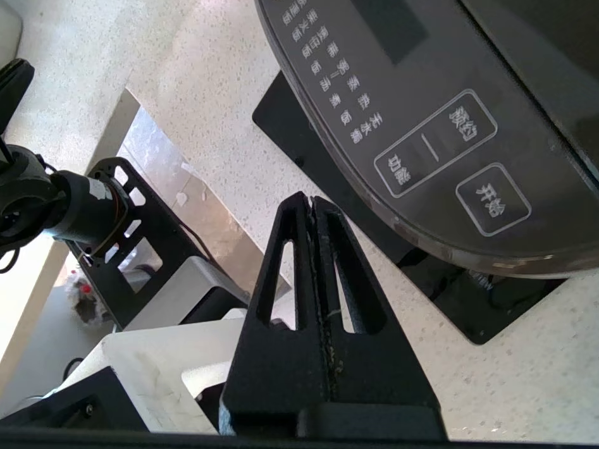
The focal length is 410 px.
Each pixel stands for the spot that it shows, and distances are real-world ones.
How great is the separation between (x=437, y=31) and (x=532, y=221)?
0.08 m

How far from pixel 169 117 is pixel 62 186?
16.2 centimetres

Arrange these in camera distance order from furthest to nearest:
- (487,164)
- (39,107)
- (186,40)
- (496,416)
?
1. (39,107)
2. (186,40)
3. (496,416)
4. (487,164)

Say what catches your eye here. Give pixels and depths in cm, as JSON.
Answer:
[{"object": "control panel", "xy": [433, 123], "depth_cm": 16.4}]

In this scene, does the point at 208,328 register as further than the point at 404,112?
Yes

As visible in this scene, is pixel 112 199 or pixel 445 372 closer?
pixel 445 372

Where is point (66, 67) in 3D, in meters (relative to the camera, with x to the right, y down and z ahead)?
(-0.389, -0.261, 0.648)

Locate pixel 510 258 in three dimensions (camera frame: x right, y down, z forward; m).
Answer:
(0.076, 0.012, 0.153)

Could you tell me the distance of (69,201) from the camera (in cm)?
48.3

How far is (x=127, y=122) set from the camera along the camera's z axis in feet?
1.98

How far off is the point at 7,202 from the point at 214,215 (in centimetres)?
22.3

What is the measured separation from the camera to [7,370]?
0.83m

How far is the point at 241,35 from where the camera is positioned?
0.46 meters

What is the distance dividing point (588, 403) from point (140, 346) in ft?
1.06

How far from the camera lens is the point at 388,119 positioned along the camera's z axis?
0.577 ft

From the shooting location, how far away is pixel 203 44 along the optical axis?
48.8 cm

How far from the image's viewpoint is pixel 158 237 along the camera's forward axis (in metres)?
0.54

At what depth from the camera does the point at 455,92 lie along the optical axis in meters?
0.16
